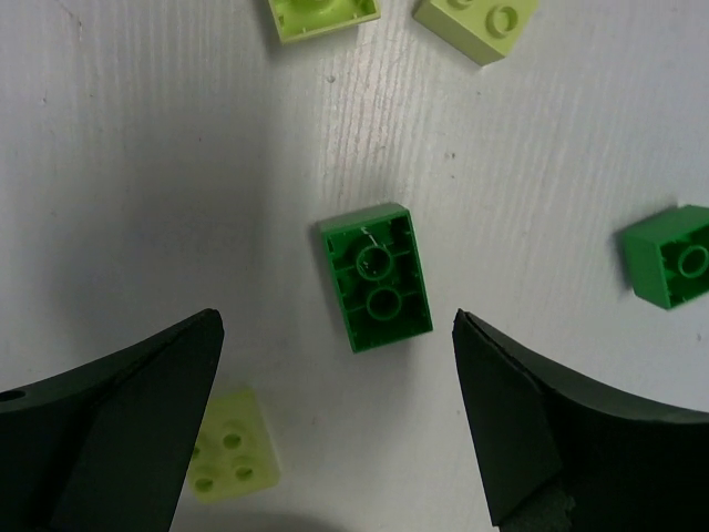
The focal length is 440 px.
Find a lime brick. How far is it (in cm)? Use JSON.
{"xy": [483, 28], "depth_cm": 13.9}
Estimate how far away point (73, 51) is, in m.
0.141
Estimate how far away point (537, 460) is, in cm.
8.3
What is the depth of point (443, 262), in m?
0.181
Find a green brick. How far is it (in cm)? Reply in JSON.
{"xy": [370, 243], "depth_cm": 15.4}
